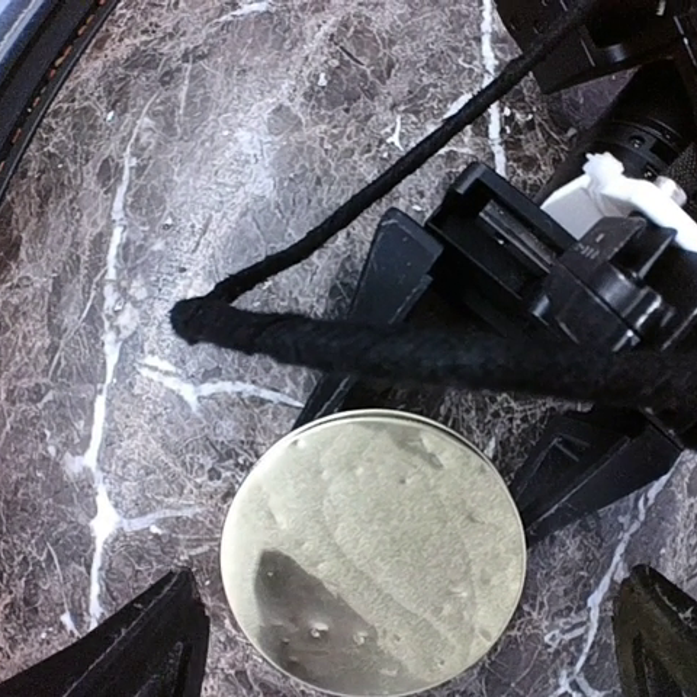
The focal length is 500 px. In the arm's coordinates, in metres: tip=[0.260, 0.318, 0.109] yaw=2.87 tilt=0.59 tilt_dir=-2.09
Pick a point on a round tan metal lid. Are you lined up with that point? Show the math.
Round tan metal lid: at (372, 562)
Going straight down, the gripper lands at: (394, 564)
Error right in the picture ≈ -0.005 m
Error up in the picture ≈ 0.001 m
Picture right, in the arm's axes = (cos(yaw), sin(yaw)) = (cos(2.87), sin(2.87)) = (-0.963, 0.268)
Picture up, in the arm's axes = (-sin(yaw), cos(yaw)) = (-0.268, -0.963)
Move = error right * picture right + error up * picture up = -0.005 * (-0.963, 0.268) + 0.001 * (-0.268, -0.963) = (0.005, -0.002) m
Goal = tip + move = (0.260, 0.318) + (0.005, -0.002) = (0.265, 0.316) m
Length of the move = sqrt(0.005^2 + (-0.002)^2) = 0.005 m
Lined up (within 0.02 m)? 0.005 < 0.02, so yes
